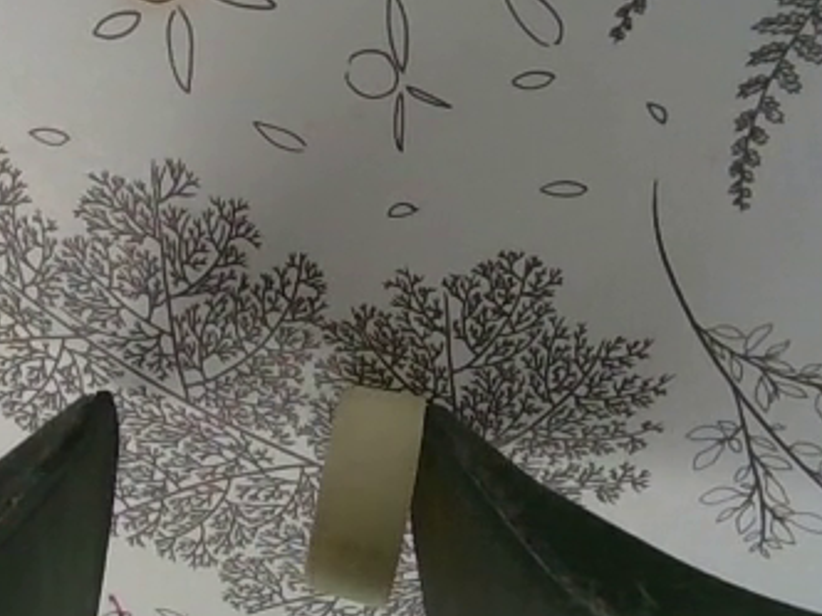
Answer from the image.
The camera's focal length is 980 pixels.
Tell me the width of the pale bottle cap in the real world.
Just about 0.012m.
I need the length of the pale bottle cap.
Around 0.029m, longest side.
